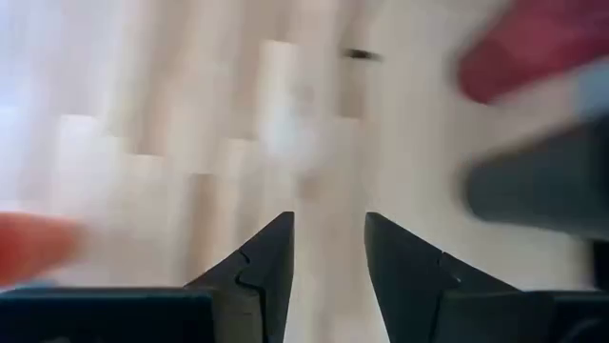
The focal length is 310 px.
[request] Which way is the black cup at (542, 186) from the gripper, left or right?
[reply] That's right.
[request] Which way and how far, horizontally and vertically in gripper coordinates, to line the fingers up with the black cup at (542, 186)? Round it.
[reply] The gripper should go 0.15 metres to the right and 0.02 metres down.
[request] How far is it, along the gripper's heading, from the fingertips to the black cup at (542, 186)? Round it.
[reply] Estimated 0.09 metres.
